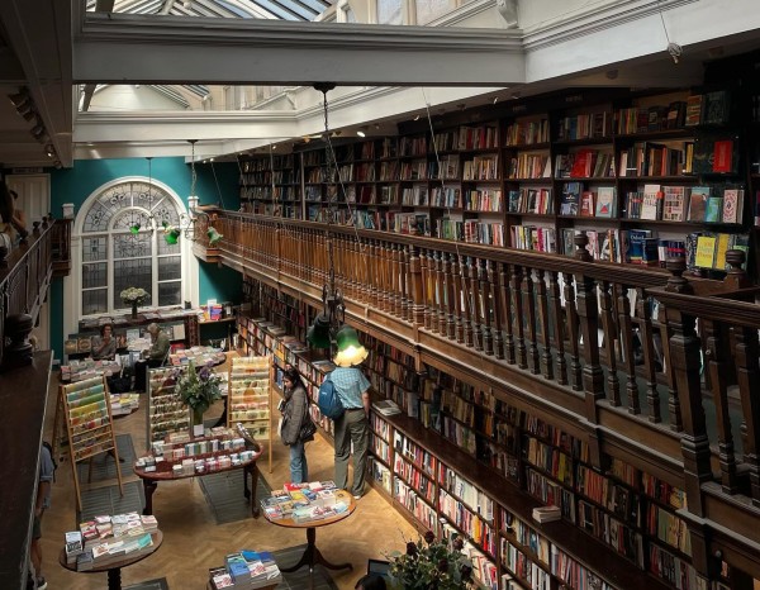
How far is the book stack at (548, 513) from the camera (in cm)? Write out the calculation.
Endpoints: (532, 516), (561, 512)
Real size ≈ 22.1 cm
Size in pixels = √((561 − 532)² + (516 − 512)²) = 29 px
Focal length ≈ 630 px
Depth = focal length × real size / size in pixels = 630 × 22.1 / 29 = 480.1 cm
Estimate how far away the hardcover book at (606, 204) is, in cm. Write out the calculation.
Endpoints: (605, 186), (605, 217)
Real size ≈ 23.3 cm
Size in pixels = 217 − 186 = 31 px
Depth = focal length × real size / size in pixels = 630 × 23.3 / 31 = 473.5 cm
